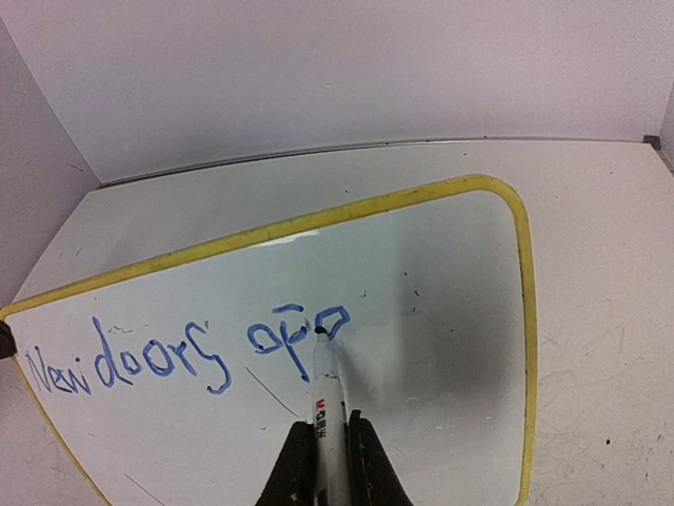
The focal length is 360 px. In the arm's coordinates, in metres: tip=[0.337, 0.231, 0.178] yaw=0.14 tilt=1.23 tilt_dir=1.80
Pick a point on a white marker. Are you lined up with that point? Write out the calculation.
White marker: at (329, 394)
Spot straight below the gripper: (396, 496)
Gap right in the image ≈ -0.002 m
Gap up in the image ≈ 0.013 m
Image right, in the arm's axes = (cos(yaw), sin(yaw)) = (cos(0.14), sin(0.14)) = (0.990, 0.140)
Image up, in the arm's axes = (-sin(yaw), cos(yaw)) = (-0.140, 0.990)
Move = gap right · image right + gap up · image up = -0.002 · (0.990, 0.140) + 0.013 · (-0.140, 0.990) = (-0.004, 0.013) m
Target = tip + move = (0.337, 0.231) + (-0.004, 0.013) = (0.333, 0.244) m
Length of the move = √((-0.004)² + 0.013²) = 0.014 m
Lined up (within 0.02 m)? 0.014 < 0.02, so yes
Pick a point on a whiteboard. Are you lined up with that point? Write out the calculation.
Whiteboard: at (183, 348)
Spot straight below the gripper: (396, 496)
Gap right in the image ≈ -0.074 m
Gap up in the image ≈ 0.047 m
Image right, in the arm's axes = (cos(yaw), sin(yaw)) = (cos(0.14), sin(0.14)) = (0.990, 0.140)
Image up, in the arm's axes = (-sin(yaw), cos(yaw)) = (-0.140, 0.990)
Move = gap right · image right + gap up · image up = -0.074 · (0.990, 0.140) + 0.047 · (-0.140, 0.990) = (-0.080, 0.036) m
Target = tip + move = (0.337, 0.231) + (-0.080, 0.036) = (0.257, 0.267) m
Length of the move = √((-0.080)² + 0.036²) = 0.088 m
Lined up (within 0.02 m)? 0.088 ≥ 0.02, so no
